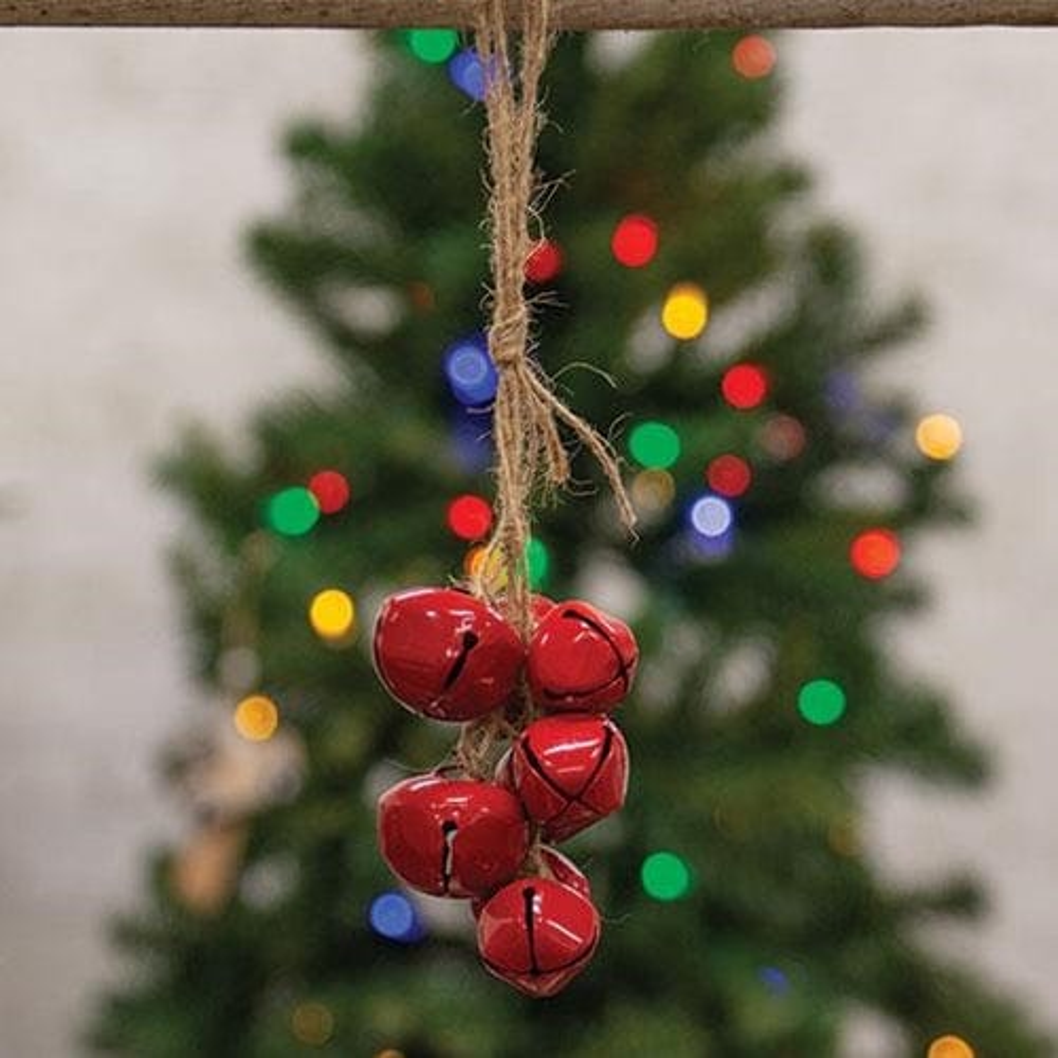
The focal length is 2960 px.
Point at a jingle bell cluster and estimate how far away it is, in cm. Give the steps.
Position in the image: (523, 783)
Edges: (489, 606), (532, 995)
Size in the image = sqrt((532 - 489)^2 + (995 - 606)^2) = 391 px
Actual size ≈ 8.5 cm
Depth = focal length * actual size / size in the image = 2960 * 8.5 / 391 = 64.3 cm
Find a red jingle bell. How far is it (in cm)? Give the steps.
Position in the image: (447, 654)
Edges: (375, 623), (515, 684)
Size in the image = sqrt((515 - 375)^2 + (684 - 623)^2) = 153 px
Actual size ≈ 3.3 cm
Depth = focal length * actual size / size in the image = 2960 * 3.3 / 153 = 63.8 cm
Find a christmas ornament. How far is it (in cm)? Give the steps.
Position in the image: (451, 834)
Edges: (379, 822), (527, 849)
Size in the image = sqrt((527 - 379)^2 + (849 - 822)^2) = 150 px
Actual size ≈ 3.3 cm
Depth = focal length * actual size / size in the image = 2960 * 3.3 / 150 = 65.1 cm
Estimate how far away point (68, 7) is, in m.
0.647
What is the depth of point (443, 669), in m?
0.634
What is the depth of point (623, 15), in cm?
64.4
